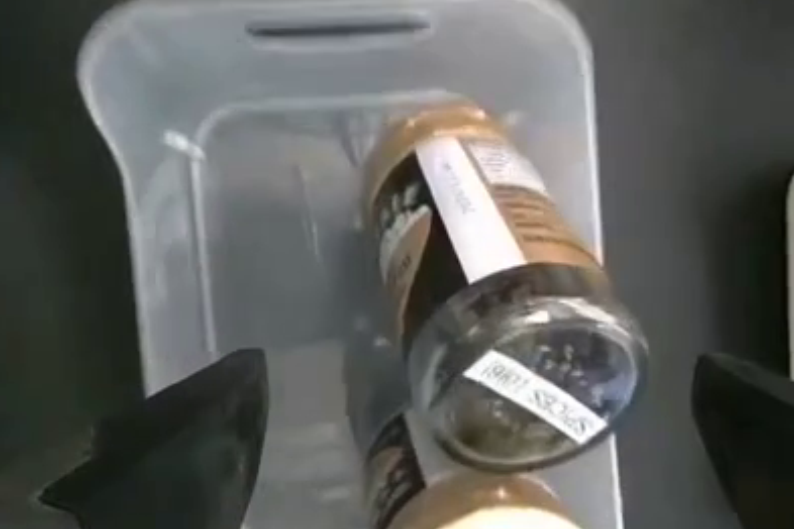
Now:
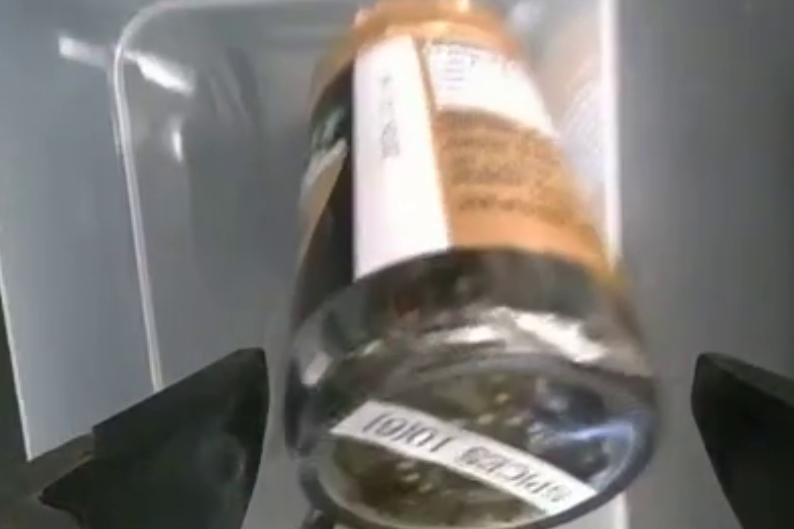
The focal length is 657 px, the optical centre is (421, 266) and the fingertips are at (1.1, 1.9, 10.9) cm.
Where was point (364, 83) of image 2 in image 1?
[431, 168]
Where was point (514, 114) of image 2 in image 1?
[534, 186]
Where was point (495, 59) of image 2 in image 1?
[512, 151]
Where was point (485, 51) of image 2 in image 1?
[504, 146]
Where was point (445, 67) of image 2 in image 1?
[486, 157]
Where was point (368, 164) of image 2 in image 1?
[454, 219]
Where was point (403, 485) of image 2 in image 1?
[491, 421]
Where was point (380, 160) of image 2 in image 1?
[462, 216]
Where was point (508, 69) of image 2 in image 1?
[521, 158]
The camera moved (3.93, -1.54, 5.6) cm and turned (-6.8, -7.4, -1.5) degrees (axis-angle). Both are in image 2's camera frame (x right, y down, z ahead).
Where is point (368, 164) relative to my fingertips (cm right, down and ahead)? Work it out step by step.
Match in image 1: (454, 219)
Lens distortion: small
With the camera's turn undone = (454, 219) rotated by (6.8, 7.4, 1.5) degrees = (544, 140)
Shift in x = 544 - 368 = 176 px
Pixels from centre = 544 - 421 = 123 px
Depth = (focal length * move right - pixels from centre * move ahead) / shift = (657 * 3.93 - 123 * 5.6) / 176 = (2582.01 - 688.8) / 176 = 1893.21 / 176 = 10.8 cm
Right of the camera = (x - centre x) * depth / focal length = (368 - 421) * 10.8 / 657 = -0.9 cm
Down from the camera = (y - centre y) * depth / focal length = (164 - 266) * 10.8 / 657 = -1.7 cm
Offset = (right, down, depth) - fingertips = (-0.9, -1.7, 10.8) - (1.1, 1.9, 10.9) = (-2.0, -3.6, -0.1) cm
Between the fingers? no
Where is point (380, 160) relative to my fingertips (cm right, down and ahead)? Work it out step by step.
Match in image 1: (462, 216)
Lens distortion: small
With the camera's turn undone = (462, 216) rotated by (6.8, 7.4, 1.5) degrees = (552, 137)
Shift in x = 552 - 380 = 172 px
Pixels from centre = 552 - 421 = 131 px
Depth = (focal length * move right - pixels from centre * move ahead) / shift = (657 * 3.93 - 131 * 5.6) / 172 = (2582.01 - 733.6) / 172 = 1848.41 / 172 = 10.7 cm
Right of the camera = (x - centre x) * depth / focal length = (380 - 421) * 10.7 / 657 = -0.7 cm
Down from the camera = (y - centre y) * depth / focal length = (160 - 266) * 10.7 / 657 = -1.7 cm
Offset = (right, down, depth) - fingertips = (-0.7, -1.7, 10.7) - (1.1, 1.9, 10.9) = (-1.8, -3.6, -0.2) cm
Between the fingers? no
